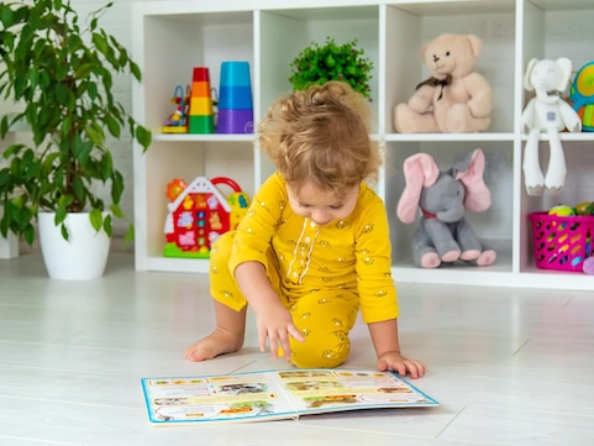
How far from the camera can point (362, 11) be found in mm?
3093

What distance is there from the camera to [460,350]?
2040mm

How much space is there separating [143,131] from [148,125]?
132 mm

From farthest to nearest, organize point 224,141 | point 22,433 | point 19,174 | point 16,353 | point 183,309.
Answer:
point 224,141, point 19,174, point 183,309, point 16,353, point 22,433

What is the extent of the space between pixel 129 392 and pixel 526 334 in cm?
91

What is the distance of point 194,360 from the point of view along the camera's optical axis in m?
1.94

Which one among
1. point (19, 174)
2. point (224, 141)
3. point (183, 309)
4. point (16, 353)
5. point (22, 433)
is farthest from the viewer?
point (224, 141)

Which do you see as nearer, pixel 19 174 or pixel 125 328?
pixel 125 328

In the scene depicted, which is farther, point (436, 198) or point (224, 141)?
point (224, 141)

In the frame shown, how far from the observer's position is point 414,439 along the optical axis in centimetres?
143

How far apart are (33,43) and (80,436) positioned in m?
1.78

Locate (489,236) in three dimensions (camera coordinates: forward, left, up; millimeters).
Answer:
(3306, -617, -43)

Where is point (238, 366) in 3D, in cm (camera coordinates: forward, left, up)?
(189, 11, -26)

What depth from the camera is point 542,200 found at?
10.4 ft

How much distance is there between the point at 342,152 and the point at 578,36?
1727 mm

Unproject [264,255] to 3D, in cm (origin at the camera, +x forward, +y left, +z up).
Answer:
(182, 6, -6)

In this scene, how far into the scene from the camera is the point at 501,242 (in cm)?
328

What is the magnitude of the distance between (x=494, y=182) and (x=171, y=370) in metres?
1.68

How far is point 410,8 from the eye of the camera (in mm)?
2991

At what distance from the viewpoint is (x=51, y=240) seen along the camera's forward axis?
9.70ft

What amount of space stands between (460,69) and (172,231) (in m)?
1.00

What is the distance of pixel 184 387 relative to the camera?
1.69 m

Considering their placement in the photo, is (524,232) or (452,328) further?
(524,232)
